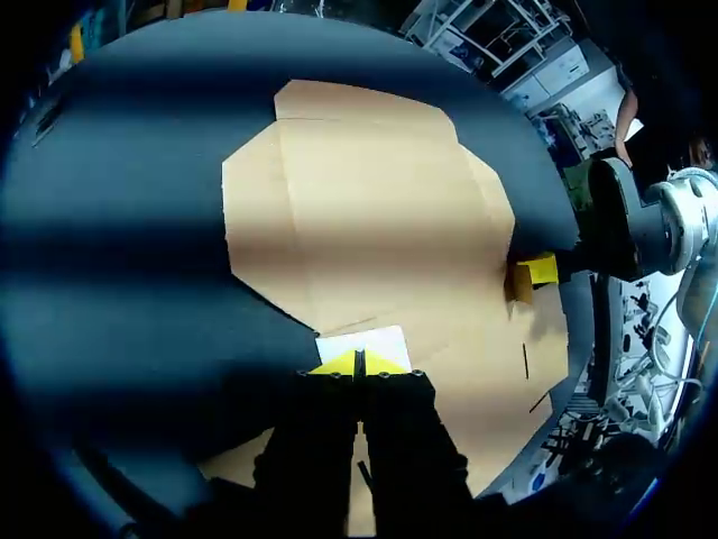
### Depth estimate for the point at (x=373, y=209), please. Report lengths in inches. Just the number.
5.7

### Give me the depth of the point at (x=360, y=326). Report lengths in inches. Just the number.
4.9

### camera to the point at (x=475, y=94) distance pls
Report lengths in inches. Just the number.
12.0

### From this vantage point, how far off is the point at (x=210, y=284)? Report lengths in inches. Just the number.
3.9

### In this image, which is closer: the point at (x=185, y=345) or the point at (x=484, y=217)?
point at (x=185, y=345)

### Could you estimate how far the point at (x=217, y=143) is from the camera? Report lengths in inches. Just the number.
4.5

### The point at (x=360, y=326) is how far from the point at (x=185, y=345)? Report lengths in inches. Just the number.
3.7

